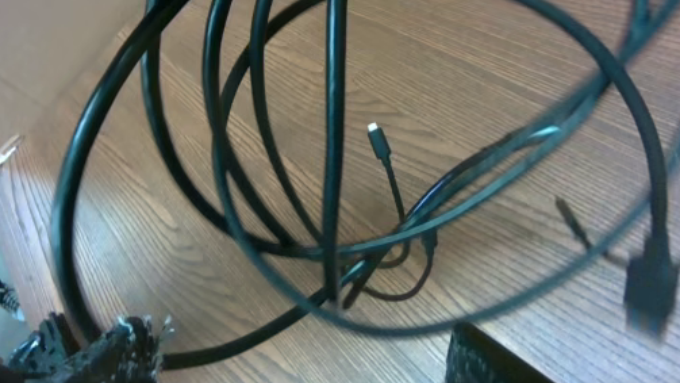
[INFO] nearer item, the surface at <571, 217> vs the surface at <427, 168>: the surface at <571, 217>
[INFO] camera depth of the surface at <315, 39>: 60.7 centimeters
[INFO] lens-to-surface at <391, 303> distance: 43.4 centimeters
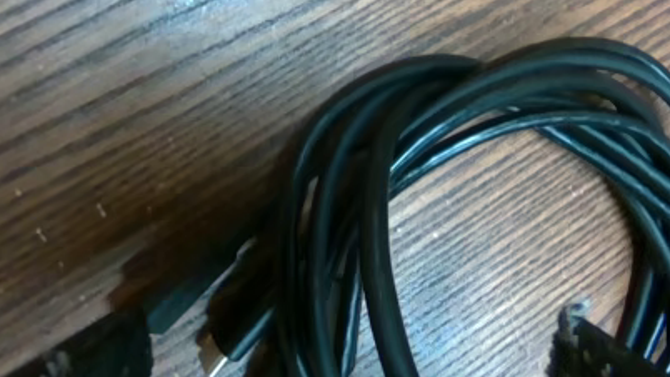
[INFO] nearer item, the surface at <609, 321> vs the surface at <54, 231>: the surface at <54, 231>
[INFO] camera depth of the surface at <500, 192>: 14.4 centimeters
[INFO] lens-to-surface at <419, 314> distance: 14.5 centimeters
